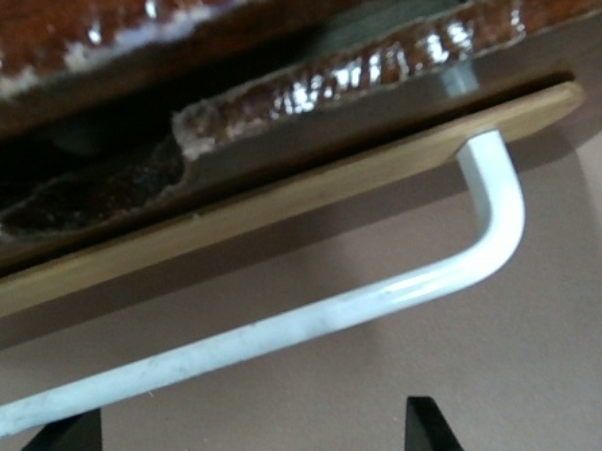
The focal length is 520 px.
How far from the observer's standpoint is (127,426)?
267 millimetres

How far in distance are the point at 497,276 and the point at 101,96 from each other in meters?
0.231

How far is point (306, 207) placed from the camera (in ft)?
0.503

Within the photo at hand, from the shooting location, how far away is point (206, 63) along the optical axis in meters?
0.079

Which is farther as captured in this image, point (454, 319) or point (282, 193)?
point (454, 319)

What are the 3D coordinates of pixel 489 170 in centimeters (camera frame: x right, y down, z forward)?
(4.4, -1.3, 12.3)

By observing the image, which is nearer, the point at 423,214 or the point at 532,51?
the point at 532,51

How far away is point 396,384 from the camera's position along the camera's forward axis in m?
0.258

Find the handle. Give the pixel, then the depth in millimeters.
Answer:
(255,334), 118 millimeters

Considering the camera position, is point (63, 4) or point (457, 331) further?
point (457, 331)

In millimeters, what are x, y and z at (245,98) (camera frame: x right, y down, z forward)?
(-9, -21, 88)

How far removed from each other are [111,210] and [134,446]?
0.671 feet

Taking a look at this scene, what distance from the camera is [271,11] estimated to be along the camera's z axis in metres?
0.071

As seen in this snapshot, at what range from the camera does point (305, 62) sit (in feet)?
0.288

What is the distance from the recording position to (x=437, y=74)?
0.091 metres

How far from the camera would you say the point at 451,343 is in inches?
10.21

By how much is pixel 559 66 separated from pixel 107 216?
98 mm

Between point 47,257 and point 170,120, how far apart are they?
0.054m
